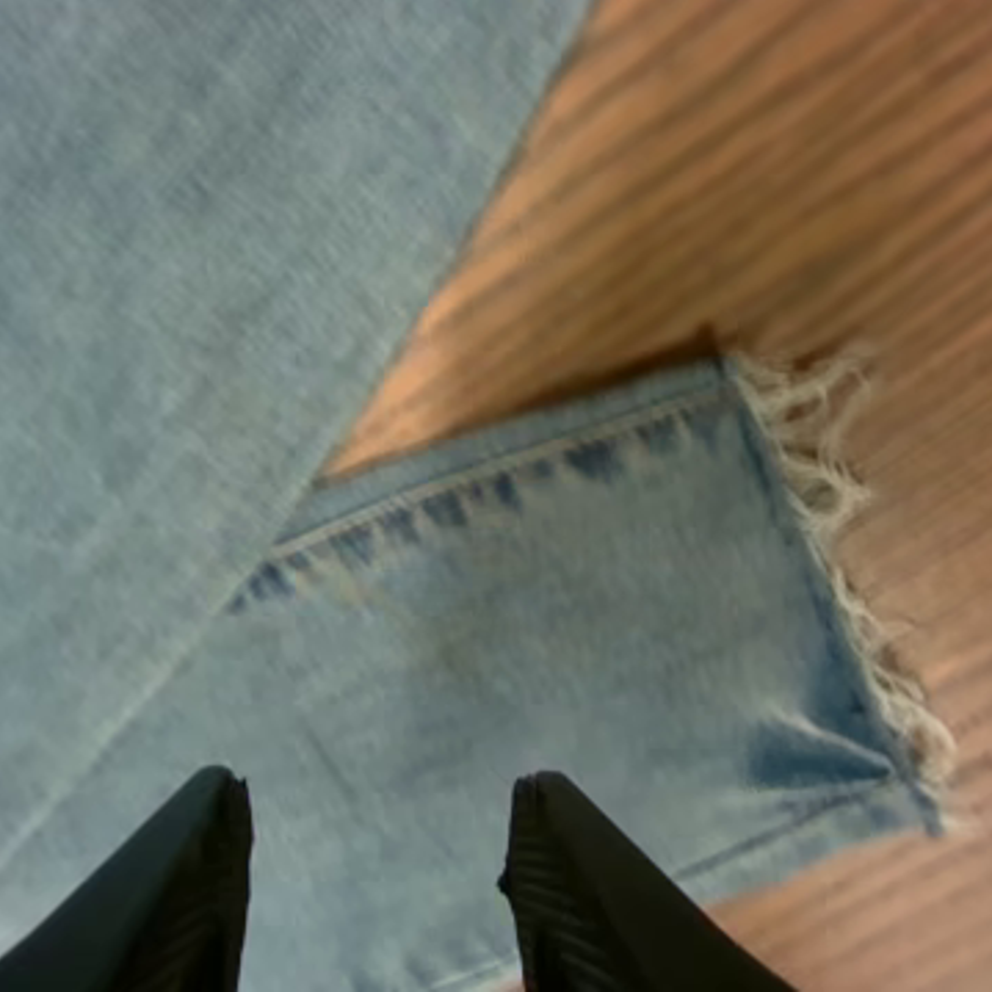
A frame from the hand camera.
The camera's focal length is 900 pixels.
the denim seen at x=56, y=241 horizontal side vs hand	left
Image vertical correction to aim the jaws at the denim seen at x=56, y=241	up
